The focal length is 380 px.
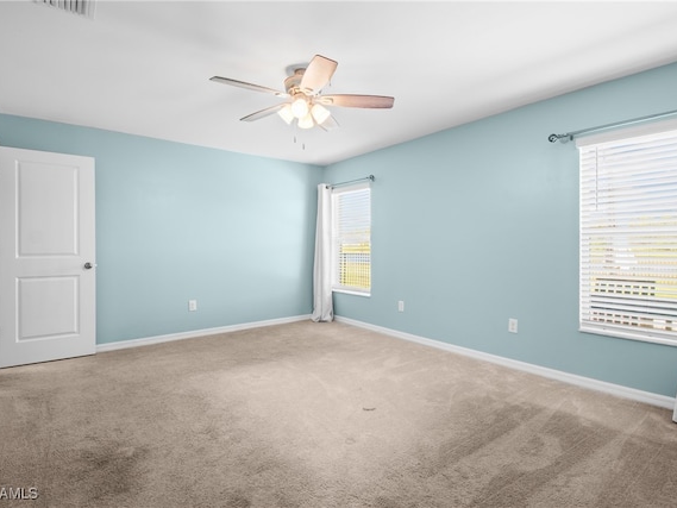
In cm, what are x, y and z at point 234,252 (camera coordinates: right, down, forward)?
(-142, -2, 515)

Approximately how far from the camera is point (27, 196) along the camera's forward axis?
142 inches

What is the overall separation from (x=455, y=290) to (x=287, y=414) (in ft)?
7.65

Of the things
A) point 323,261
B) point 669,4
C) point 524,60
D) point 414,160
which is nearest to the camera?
point 669,4

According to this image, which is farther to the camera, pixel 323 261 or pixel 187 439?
pixel 323 261

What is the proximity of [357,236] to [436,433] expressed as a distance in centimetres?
349

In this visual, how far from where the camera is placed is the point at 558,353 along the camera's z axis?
10.8 feet

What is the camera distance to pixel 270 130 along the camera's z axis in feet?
13.8

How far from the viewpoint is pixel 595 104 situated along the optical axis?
3038 mm

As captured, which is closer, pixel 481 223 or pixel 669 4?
pixel 669 4

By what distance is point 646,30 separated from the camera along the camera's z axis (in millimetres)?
2281

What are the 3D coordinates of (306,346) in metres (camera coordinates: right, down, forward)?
(-0.37, 1.06, 4.30)

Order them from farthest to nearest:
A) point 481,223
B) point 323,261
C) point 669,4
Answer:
1. point 323,261
2. point 481,223
3. point 669,4

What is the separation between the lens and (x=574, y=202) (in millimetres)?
3162

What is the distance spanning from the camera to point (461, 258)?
13.3 ft

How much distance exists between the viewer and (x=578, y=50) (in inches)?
99.1

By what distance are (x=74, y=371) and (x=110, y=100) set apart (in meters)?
2.47

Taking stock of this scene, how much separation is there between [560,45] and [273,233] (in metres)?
4.04

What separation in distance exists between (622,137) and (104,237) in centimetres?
500

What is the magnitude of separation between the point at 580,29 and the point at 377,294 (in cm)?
350

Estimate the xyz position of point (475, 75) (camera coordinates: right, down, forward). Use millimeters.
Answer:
(1043, -1360, 2873)

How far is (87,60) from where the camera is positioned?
262cm

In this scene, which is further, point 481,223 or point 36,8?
point 481,223
